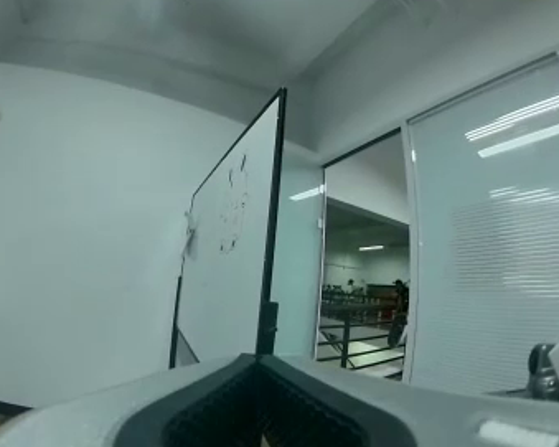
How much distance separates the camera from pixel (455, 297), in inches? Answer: Close to 48.9 in.
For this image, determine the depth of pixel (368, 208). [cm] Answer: Depth: 258.4 cm.
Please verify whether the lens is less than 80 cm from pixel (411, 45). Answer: no
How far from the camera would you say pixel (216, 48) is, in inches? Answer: Looks like 85.9 in.
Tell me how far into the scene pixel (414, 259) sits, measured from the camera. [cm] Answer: I'd estimate 149.6 cm.
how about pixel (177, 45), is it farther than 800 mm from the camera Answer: yes
